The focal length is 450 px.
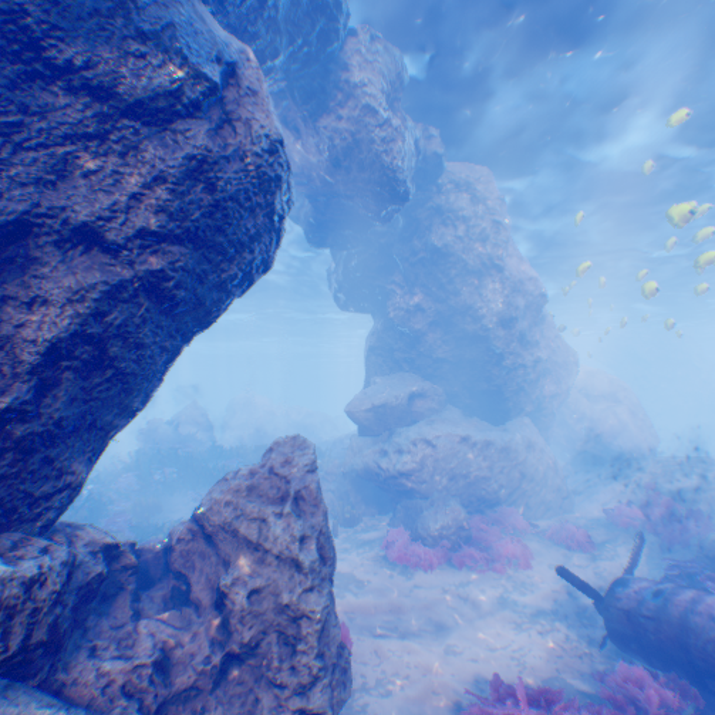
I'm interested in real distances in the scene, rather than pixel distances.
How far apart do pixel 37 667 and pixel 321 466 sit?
15.9m

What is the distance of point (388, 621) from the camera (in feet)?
31.0

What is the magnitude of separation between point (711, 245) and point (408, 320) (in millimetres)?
18554

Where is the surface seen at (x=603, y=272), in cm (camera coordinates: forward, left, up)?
(2807, -1574, 542)

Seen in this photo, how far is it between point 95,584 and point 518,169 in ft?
55.9

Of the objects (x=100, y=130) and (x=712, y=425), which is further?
(x=712, y=425)

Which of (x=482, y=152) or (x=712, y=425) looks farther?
(x=712, y=425)

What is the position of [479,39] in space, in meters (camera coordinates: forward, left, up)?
(10.73, -2.94, 7.54)

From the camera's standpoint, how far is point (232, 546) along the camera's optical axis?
626cm

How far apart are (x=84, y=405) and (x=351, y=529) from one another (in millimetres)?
11516

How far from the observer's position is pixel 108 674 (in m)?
4.77

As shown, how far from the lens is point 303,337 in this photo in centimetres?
5585

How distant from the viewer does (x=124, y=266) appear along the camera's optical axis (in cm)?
511

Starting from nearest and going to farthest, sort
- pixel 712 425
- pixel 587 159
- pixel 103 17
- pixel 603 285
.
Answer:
pixel 103 17, pixel 587 159, pixel 603 285, pixel 712 425

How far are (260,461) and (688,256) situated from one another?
92.4 ft

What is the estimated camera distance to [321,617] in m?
5.78

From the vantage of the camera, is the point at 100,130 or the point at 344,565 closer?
the point at 100,130

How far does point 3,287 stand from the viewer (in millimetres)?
4459

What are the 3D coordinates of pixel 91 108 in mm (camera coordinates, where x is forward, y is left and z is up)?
(4769, 2631, 2479)

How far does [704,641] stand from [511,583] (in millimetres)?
5245

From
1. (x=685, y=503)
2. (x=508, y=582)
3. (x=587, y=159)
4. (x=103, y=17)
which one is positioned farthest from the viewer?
(x=587, y=159)

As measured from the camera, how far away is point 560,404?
23336mm

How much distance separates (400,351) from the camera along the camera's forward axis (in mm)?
18006
